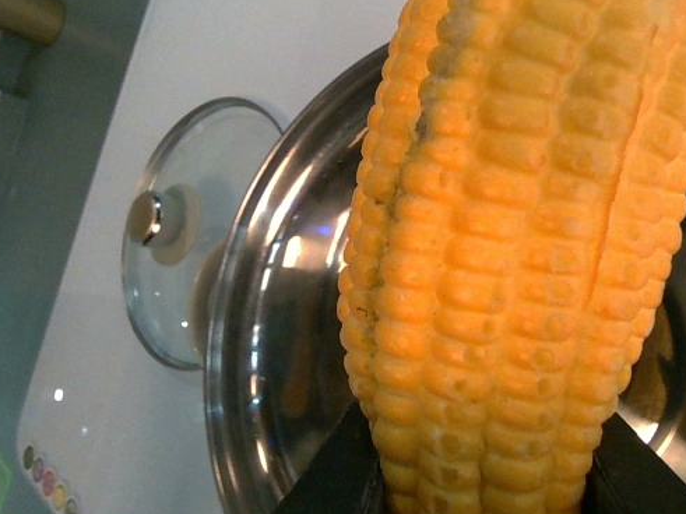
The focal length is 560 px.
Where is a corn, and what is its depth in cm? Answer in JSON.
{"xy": [537, 225], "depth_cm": 6.7}
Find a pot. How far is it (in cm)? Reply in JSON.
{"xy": [257, 321], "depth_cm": 26.5}
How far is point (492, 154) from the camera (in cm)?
6.7
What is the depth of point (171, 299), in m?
0.498
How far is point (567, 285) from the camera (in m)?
0.067
